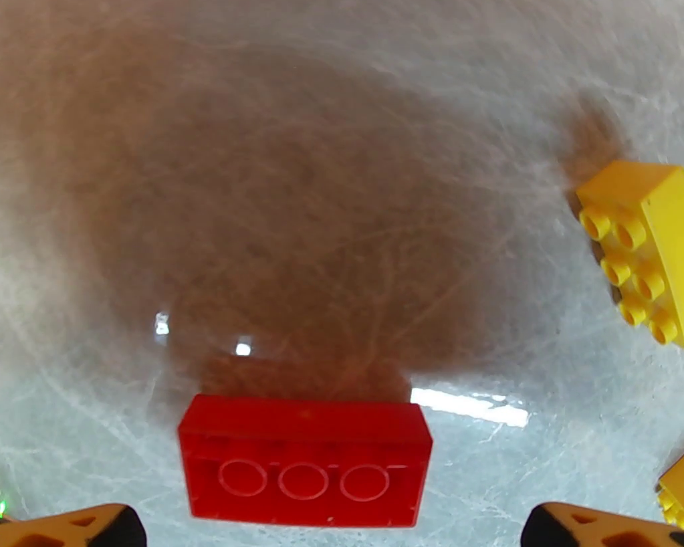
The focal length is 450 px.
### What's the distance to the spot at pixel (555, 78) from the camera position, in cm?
10.7 centimeters.

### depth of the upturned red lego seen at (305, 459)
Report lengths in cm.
10.2 centimeters.

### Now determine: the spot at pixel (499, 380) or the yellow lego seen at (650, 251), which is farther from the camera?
The spot at pixel (499, 380).

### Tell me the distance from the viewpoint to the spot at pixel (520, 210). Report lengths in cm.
11.5 centimeters.

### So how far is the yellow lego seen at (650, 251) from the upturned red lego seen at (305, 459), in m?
0.100 meters.

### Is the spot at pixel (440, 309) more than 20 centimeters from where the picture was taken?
No.

